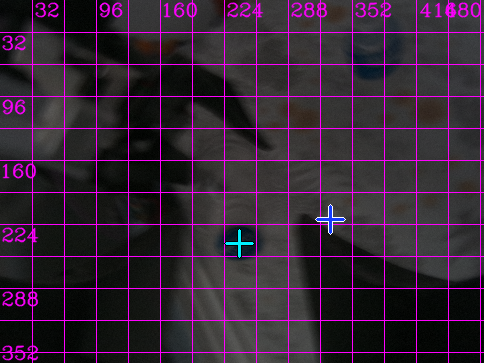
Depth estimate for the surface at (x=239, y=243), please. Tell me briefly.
The surface at (x=239, y=243) sits about 0.168 metres away.
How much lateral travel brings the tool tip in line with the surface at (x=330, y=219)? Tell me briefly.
Should be 0.121 metres to the right.
